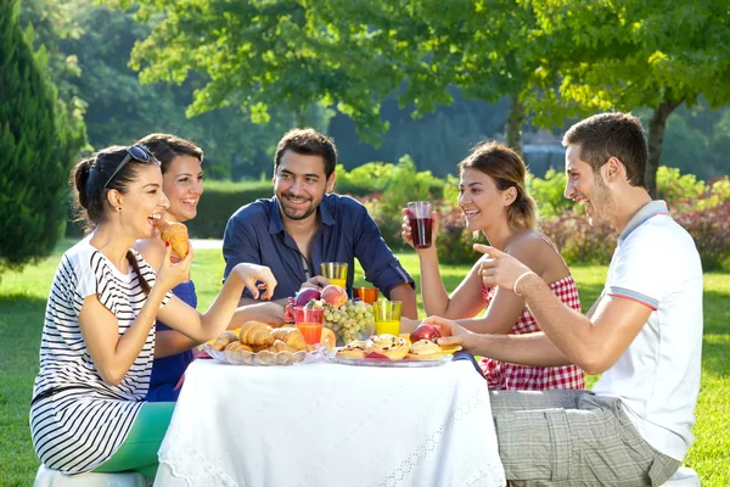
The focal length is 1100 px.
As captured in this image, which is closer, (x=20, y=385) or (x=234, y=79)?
(x=20, y=385)

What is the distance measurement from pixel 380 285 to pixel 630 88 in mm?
10409

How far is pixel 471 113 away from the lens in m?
66.8

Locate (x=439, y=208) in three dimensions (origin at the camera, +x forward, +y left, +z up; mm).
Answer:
(24656, -1682, 779)

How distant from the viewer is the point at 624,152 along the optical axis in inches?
156

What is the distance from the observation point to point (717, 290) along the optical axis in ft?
54.3

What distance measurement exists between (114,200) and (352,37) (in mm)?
17854

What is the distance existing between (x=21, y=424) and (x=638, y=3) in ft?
31.8

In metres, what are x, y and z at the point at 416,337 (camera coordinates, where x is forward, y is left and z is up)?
(4.21, -0.20, -0.36)

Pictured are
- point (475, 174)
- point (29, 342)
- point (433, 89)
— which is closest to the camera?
point (475, 174)

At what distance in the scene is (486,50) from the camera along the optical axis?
57.4 feet

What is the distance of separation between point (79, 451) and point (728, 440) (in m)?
4.74

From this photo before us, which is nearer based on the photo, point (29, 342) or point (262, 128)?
point (29, 342)

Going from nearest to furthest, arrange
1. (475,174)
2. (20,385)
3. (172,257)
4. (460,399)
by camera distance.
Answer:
1. (460,399)
2. (172,257)
3. (475,174)
4. (20,385)

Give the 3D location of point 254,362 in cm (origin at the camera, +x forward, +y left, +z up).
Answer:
(370, 37, -40)

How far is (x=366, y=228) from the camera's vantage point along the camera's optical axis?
6234mm

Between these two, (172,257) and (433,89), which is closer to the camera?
(172,257)

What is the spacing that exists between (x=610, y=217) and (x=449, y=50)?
1575 cm

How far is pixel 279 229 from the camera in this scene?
235 inches

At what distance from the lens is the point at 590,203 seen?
4.02 metres

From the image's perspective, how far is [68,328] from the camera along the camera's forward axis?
161 inches

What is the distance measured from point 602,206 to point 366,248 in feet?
7.80

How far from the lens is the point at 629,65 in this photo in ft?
49.8
